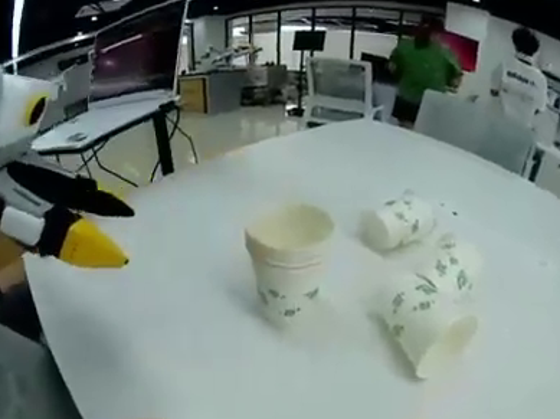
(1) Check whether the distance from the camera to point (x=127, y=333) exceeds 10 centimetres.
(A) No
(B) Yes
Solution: B
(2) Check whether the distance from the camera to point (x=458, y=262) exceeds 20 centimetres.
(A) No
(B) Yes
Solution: B
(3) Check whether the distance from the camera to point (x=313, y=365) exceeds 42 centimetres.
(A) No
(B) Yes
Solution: A
